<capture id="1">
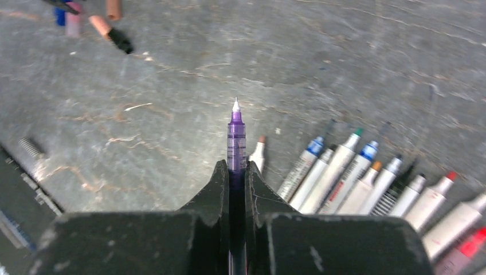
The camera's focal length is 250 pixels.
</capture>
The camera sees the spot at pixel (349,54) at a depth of 21.2 cm.
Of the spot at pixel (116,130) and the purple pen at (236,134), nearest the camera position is the purple pen at (236,134).
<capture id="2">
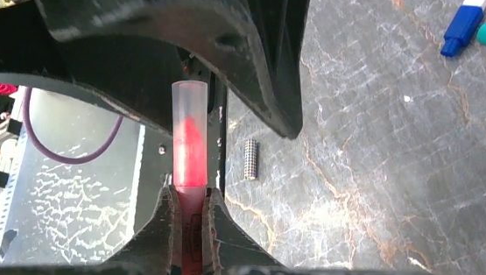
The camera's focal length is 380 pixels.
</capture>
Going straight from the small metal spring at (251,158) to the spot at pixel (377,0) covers 16.5 cm.
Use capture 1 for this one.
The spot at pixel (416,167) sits 19.6 cm from the camera.
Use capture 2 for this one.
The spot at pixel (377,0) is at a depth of 32.5 cm.
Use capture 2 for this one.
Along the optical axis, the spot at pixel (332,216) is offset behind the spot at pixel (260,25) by 16.2 cm.
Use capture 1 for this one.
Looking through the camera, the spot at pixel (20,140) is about 32.0 cm away.
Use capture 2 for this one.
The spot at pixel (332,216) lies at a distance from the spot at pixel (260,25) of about 19.4 cm.
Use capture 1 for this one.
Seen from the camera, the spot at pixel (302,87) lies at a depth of 22.2 cm.
